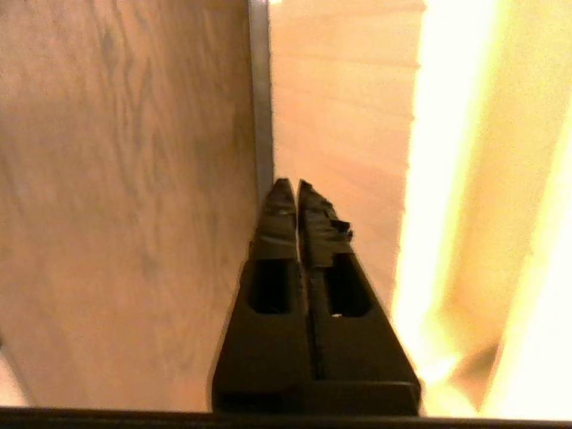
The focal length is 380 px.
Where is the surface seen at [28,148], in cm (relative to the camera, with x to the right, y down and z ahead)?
(-32.5, -8.4, 46.2)

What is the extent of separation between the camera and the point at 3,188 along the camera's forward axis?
0.464 meters

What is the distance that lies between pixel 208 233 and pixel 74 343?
0.274 meters

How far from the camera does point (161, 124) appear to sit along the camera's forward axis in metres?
0.525

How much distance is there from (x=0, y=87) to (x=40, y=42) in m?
0.071

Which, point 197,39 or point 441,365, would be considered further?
point 197,39

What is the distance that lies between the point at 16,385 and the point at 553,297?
0.701 m

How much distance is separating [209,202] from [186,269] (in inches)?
4.73

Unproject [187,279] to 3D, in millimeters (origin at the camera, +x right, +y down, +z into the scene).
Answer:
(-166, 110, 638)

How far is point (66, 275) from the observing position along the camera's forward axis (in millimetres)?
541

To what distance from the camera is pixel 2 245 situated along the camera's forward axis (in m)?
0.486

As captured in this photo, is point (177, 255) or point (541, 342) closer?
point (541, 342)

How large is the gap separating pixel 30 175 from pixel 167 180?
177mm

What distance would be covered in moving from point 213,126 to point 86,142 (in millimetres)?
175

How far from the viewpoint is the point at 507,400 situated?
12.23 inches

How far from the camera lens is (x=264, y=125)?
0.593 metres

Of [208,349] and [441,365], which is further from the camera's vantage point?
[208,349]

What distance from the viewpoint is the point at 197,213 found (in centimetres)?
60.0

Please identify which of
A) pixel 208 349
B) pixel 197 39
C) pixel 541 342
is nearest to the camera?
pixel 541 342

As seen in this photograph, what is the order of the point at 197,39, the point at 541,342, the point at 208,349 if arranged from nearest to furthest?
the point at 541,342 < the point at 197,39 < the point at 208,349

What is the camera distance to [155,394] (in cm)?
70.6

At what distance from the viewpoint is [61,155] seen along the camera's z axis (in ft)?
1.582

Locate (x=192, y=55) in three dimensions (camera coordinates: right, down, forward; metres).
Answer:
(-0.127, -0.214, 0.510)
